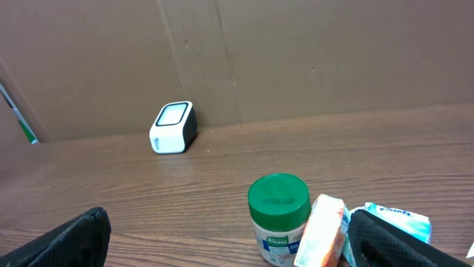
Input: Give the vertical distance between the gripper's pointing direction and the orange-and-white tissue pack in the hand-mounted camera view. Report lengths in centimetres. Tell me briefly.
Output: Approximately 11 cm down.
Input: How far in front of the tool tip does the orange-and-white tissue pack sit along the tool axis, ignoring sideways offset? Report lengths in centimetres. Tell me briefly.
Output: Looks like 9 cm.
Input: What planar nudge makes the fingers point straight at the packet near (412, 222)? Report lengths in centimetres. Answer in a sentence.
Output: That's 16 cm to the right and 9 cm down.
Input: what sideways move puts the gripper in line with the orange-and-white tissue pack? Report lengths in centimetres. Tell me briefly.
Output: Close to 8 cm to the right.
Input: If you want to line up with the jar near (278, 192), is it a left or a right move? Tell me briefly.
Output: Right, no doubt.
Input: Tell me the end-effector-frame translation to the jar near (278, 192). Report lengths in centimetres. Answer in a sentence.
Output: Using the gripper's own axes, the move from the fingertips to the jar near (278, 192) is 5 cm to the right, 9 cm down and 13 cm forward.
